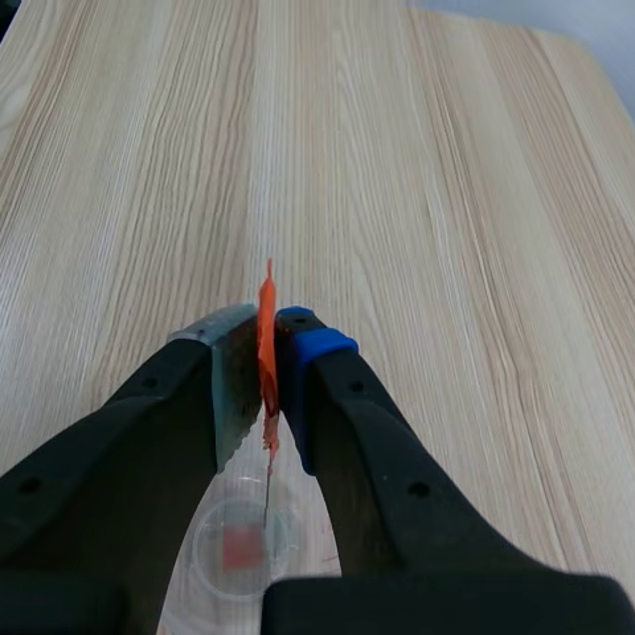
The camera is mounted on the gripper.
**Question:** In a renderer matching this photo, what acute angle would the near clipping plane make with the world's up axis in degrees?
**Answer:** Roughly 56 deg.

